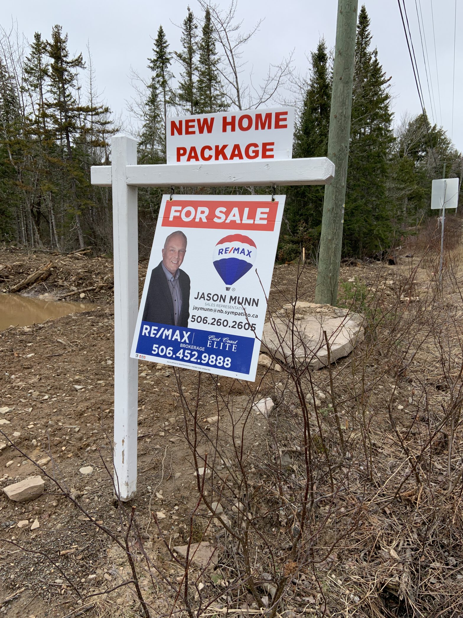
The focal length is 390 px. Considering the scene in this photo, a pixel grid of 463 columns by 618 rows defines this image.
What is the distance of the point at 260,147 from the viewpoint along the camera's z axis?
1.85 meters

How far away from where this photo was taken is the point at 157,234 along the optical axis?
2055 millimetres

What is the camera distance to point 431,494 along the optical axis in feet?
6.98

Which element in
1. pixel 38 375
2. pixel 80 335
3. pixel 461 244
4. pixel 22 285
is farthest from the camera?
pixel 461 244

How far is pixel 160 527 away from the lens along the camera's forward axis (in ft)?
6.98

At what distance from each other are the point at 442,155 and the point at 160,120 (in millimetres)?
30098

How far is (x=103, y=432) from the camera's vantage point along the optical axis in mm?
2996

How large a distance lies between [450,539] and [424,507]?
19cm

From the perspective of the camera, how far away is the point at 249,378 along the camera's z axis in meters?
1.70

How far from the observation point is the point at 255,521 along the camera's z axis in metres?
2.11

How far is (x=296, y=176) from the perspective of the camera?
1764mm

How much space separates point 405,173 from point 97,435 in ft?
87.3

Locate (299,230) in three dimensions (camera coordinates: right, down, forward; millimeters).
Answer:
(2475, -2858, 14359)

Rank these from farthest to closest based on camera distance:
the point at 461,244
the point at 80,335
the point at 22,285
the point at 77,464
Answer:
the point at 461,244, the point at 22,285, the point at 80,335, the point at 77,464

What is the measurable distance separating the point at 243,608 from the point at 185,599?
1.83ft

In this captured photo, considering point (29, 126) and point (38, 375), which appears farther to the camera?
point (29, 126)

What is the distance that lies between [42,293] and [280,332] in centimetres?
631

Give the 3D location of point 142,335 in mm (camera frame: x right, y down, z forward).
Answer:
(-450, 133, 1992)

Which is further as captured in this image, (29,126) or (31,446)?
(29,126)

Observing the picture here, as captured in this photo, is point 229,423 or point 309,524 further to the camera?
point 229,423

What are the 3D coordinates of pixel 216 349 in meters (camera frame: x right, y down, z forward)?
(-0.07, 0.18, 1.80)

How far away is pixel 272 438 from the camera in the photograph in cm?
267

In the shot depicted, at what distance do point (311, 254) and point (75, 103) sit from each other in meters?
20.2
